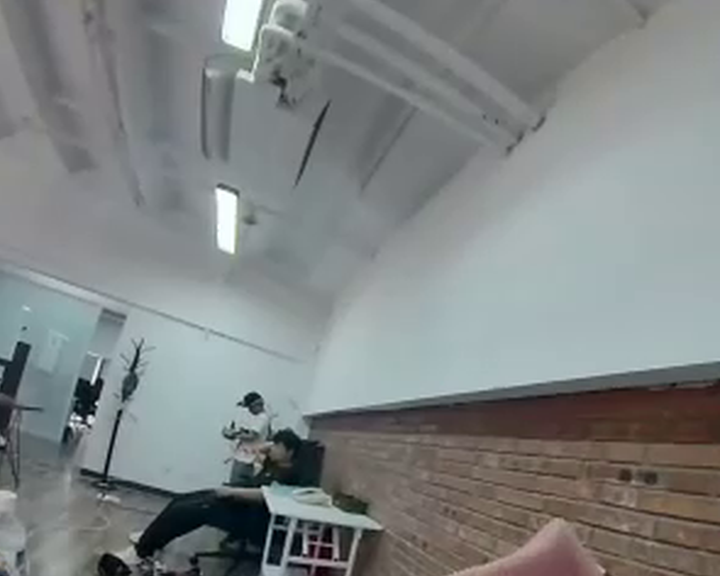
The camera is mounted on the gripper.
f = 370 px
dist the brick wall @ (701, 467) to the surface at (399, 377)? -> 1.64 metres
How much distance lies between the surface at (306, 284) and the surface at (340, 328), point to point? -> 1.38 metres
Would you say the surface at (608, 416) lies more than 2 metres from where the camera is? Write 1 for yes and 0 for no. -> 0
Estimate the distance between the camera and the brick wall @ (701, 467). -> 0.50 metres
